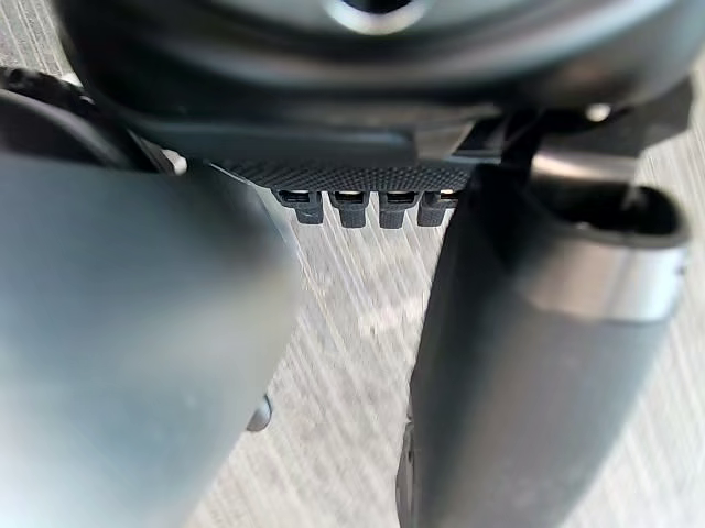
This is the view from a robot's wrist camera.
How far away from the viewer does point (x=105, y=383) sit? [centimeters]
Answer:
8.9 cm
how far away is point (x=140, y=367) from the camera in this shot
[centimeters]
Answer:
9.7 cm
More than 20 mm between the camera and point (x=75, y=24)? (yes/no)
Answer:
yes
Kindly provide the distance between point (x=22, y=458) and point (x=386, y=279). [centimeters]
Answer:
54.4 cm
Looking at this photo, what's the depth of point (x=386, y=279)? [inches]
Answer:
23.8 in
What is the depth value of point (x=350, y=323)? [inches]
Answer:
24.1 in
